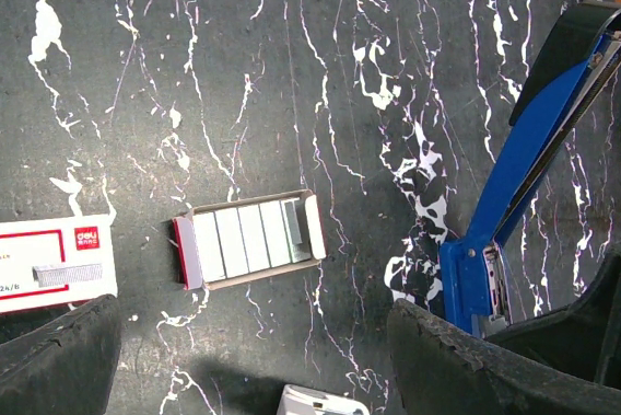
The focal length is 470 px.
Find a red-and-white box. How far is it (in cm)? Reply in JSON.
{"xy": [12, 266], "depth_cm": 19.5}
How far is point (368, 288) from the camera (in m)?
0.292
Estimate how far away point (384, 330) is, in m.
0.298
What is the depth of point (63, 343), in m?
0.107
